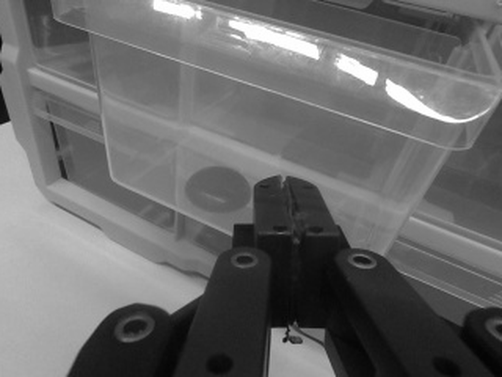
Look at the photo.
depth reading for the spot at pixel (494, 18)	4.4 in
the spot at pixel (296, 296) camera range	3.2 in
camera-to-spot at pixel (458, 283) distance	6.4 in
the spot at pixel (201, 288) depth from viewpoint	9.9 in
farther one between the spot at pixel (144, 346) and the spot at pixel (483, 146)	The spot at pixel (483, 146)
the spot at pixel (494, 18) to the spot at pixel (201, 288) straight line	8.8 in
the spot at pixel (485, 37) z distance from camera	4.5 in
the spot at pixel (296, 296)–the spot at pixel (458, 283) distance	4.7 in
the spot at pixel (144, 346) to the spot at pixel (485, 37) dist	5.4 in
